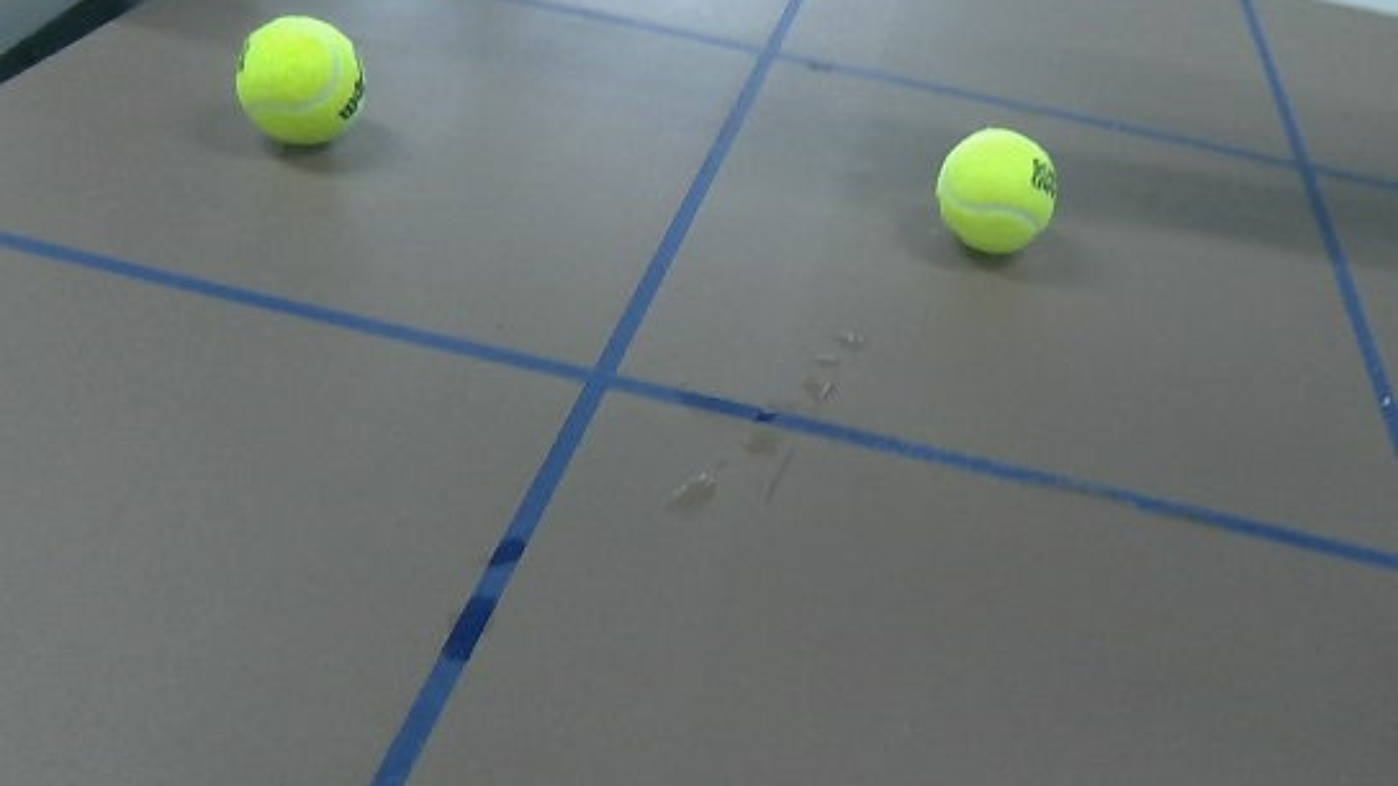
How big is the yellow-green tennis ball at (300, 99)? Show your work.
Physical size ≈ 7.0 cm
Edges: (300, 16), (300, 145)
Apparent size = 145 - 16 = 129 px
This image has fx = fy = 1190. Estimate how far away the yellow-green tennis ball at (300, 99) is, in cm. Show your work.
Distance = focal length · physical size / apparent size = 1190 · 7.0 / 129 = 64.6 cm
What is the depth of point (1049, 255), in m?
0.715
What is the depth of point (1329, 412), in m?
0.631
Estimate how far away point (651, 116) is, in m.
0.779
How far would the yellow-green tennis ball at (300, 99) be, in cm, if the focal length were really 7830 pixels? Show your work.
Distance = focal length · physical size / apparent size = 7830 · 7.0 / 129 = 424.9 cm
